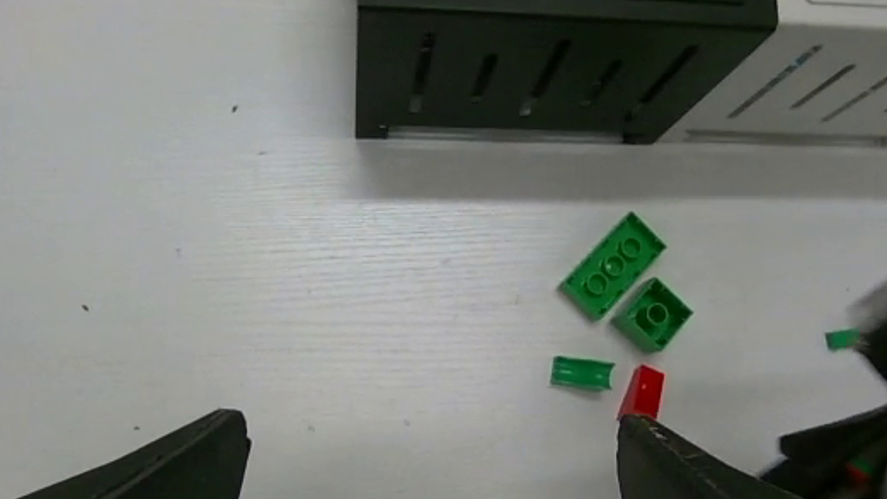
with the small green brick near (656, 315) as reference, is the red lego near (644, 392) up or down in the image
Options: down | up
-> down
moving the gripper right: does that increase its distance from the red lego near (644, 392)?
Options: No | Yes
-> No
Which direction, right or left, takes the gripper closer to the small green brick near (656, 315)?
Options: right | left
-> right
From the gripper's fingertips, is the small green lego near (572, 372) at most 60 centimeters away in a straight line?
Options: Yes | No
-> Yes
